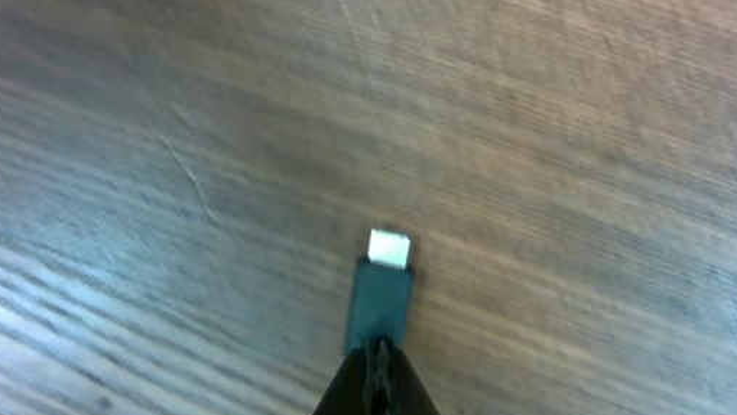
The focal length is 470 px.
Input: How far off is the point at [346, 271] from whoever took this picture?
Output: It's about 10.1 cm away.
Input: distance from camera to the point at [123, 15]?
Output: Maybe 9.9 cm.
Input: distance from camera to the point at [230, 159]?
Output: I'd say 10.1 cm.
Input: what's the real distance the point at [642, 213] to the point at [346, 271]
Output: 6.1 cm
